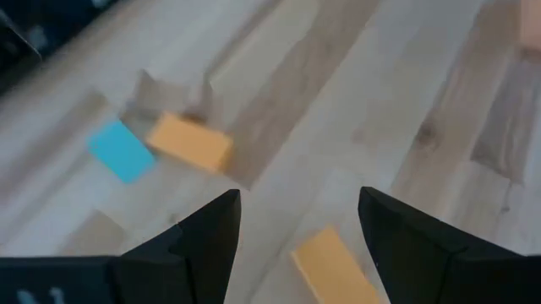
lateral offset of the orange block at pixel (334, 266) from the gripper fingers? Looks like 2.5 centimeters to the right.
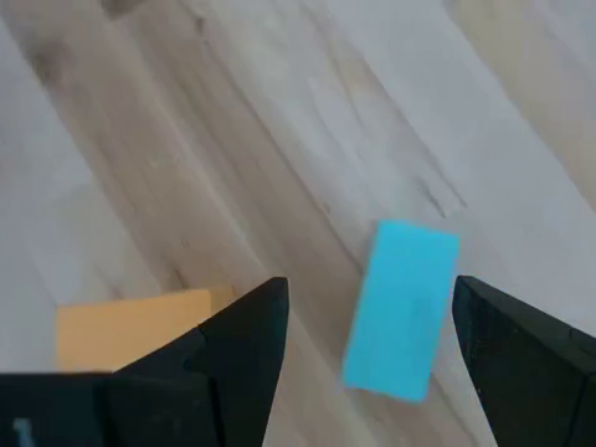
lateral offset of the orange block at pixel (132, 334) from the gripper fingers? Looks like 8.4 centimeters to the left.
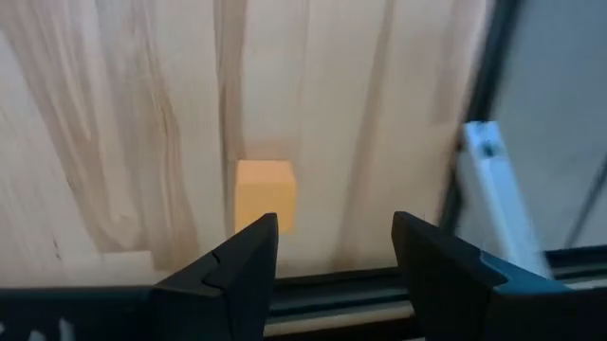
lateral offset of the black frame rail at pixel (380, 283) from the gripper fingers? Looks like 4.2 centimeters to the right.
